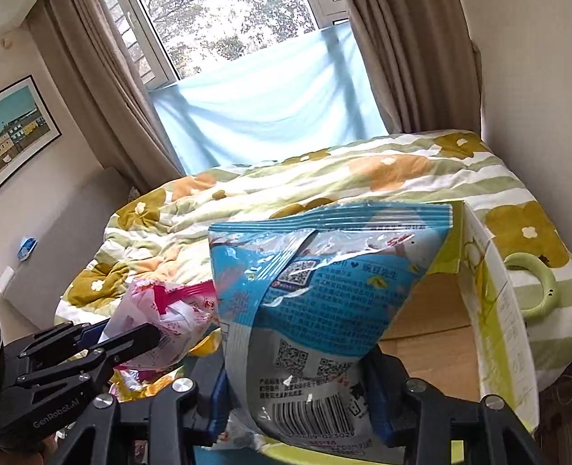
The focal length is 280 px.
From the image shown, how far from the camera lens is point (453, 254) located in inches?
13.50

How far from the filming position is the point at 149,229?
1182 millimetres

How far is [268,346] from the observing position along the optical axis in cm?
7.8

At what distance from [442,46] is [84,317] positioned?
1.862m

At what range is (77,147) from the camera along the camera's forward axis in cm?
124.6

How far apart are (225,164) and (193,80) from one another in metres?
0.553

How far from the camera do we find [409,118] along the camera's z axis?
1.146m

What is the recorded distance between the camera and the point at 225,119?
143.3 cm

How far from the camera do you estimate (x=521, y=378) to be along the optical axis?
0.141 meters

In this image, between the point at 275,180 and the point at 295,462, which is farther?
the point at 275,180

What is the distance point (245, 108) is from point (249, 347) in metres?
1.502

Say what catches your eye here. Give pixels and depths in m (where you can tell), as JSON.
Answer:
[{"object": "pink bag", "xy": [161, 315]}, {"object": "green ring", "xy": [535, 288]}, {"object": "large blue snack bag", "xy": [323, 288], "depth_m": 0.076}]

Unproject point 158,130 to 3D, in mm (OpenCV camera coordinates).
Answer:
(-719, -593, 1381)

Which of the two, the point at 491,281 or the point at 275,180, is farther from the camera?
the point at 275,180

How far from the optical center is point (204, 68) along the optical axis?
4.147 feet

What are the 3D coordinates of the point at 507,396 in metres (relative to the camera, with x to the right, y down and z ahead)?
(0.203, 0.143, 0.156)

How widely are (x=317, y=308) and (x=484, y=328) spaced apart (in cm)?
28.6

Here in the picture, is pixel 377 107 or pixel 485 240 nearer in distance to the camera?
pixel 485 240
